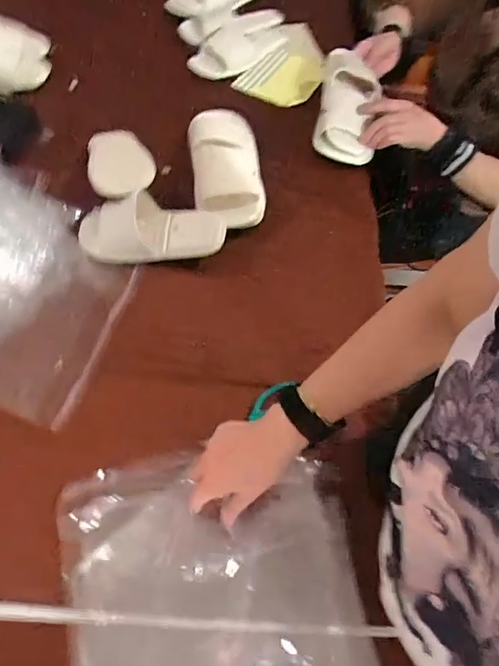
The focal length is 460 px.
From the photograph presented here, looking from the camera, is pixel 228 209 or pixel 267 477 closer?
pixel 267 477

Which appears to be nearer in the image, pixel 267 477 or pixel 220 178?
pixel 267 477

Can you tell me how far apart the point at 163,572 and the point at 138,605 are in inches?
1.58

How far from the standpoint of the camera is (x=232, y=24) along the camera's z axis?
1.01 metres

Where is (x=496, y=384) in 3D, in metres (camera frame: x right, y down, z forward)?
(0.144, 0.030, 0.271)

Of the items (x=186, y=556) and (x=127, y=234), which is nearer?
(x=186, y=556)

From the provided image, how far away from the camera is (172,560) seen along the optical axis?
496 millimetres

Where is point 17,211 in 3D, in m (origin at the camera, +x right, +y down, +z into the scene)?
(-0.358, -0.188, 0.717)

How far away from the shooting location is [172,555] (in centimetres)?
49.7

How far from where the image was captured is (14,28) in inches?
37.80

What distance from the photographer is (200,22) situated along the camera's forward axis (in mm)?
1009

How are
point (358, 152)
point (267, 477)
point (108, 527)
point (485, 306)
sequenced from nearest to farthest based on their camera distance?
point (485, 306) < point (267, 477) < point (108, 527) < point (358, 152)

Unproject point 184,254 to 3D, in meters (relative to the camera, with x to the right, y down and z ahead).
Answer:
(-0.099, -0.120, 0.713)

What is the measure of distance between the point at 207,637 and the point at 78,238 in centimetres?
56.8

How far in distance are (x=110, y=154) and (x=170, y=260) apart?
270mm

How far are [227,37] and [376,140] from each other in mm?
413

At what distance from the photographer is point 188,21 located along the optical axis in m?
1.01

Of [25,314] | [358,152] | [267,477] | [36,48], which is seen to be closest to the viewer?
[267,477]

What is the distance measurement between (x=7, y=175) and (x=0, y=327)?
0.921 feet

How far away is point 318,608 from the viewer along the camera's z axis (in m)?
0.50

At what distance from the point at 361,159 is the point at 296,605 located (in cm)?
74.1

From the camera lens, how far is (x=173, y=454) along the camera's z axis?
57.2cm

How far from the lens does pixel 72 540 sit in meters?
0.51
